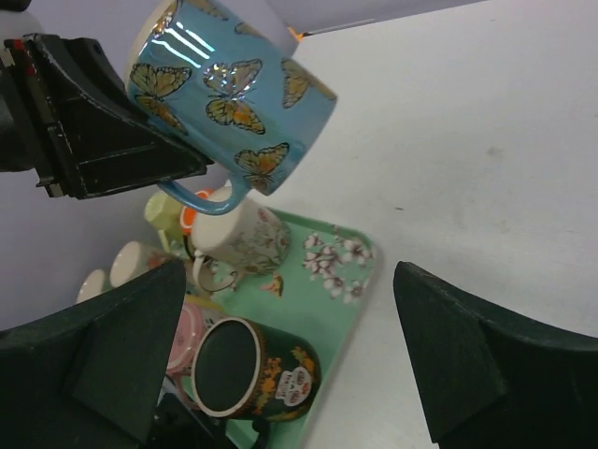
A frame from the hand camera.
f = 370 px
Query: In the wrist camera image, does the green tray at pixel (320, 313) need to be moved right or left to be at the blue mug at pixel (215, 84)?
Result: left
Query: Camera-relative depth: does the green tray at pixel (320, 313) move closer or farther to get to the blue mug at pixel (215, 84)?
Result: closer
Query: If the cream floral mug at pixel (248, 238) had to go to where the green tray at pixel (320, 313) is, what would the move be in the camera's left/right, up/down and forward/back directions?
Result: right: 0.097 m, down: 0.096 m, back: 0.024 m
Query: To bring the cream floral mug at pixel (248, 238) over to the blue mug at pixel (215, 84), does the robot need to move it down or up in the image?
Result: up
